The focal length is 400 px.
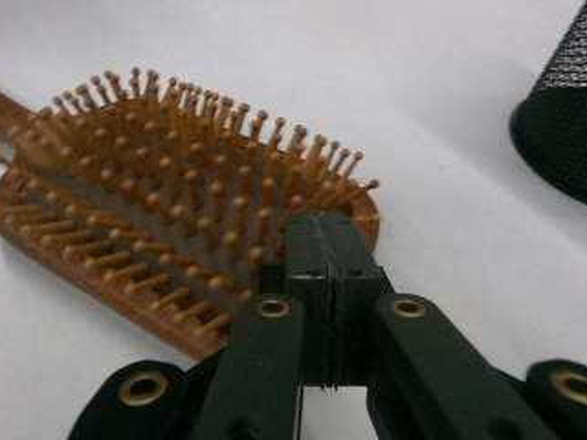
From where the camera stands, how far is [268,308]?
0.070 m

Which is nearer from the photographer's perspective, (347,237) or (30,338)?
(347,237)

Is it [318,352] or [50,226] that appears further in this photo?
[50,226]

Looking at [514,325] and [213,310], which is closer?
[213,310]

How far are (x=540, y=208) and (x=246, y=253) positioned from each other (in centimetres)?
12.9

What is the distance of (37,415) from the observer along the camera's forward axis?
0.354ft

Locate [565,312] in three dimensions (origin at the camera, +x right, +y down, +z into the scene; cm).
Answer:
(9.3, 3.2, 13.8)

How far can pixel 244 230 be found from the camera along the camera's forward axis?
11.6cm

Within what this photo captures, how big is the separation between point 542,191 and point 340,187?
3.98 inches

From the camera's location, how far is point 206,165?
13.2cm

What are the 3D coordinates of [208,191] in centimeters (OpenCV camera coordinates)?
(-2.7, -0.9, 12.6)

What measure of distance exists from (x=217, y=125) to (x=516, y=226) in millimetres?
122

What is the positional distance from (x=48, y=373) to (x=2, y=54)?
0.185 metres

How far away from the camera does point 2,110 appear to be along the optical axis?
0.161 metres

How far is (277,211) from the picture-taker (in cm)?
12.4

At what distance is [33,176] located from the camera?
0.126 meters

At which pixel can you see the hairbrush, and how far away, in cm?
(162, 220), 11.6 cm

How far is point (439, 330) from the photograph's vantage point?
6.2 cm
